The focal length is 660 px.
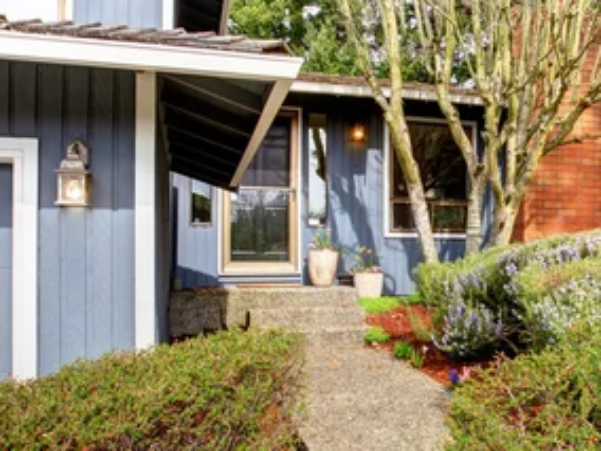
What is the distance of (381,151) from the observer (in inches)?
374

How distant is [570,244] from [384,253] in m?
4.59

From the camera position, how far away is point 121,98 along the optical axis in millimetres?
4514

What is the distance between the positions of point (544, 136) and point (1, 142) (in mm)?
5865

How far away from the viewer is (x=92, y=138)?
4.48 m

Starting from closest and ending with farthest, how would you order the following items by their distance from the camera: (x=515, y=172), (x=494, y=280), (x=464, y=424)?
1. (x=464, y=424)
2. (x=494, y=280)
3. (x=515, y=172)

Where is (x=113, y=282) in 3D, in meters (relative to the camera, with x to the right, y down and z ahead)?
(-1.14, 0.37, 4.41)

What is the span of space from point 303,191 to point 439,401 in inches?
209

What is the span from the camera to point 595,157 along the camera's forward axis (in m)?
9.08

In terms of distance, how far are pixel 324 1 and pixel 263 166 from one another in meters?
8.54

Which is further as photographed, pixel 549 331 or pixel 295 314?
pixel 295 314

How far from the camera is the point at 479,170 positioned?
8053mm

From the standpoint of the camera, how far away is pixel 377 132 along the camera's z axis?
9.53 meters

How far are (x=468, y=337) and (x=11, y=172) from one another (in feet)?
10.7

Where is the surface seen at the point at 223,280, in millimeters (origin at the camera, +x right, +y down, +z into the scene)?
(-987, 755, 9146)

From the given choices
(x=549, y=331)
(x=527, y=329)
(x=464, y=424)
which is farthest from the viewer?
(x=527, y=329)

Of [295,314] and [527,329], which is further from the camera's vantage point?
[295,314]

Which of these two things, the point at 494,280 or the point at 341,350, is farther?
the point at 341,350

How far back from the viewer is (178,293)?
7.54 m

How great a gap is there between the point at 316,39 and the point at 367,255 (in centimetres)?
854

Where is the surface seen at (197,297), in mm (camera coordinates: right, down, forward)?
(-1053, 783, 7314)

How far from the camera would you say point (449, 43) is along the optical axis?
7919 mm

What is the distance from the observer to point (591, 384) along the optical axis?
2023mm
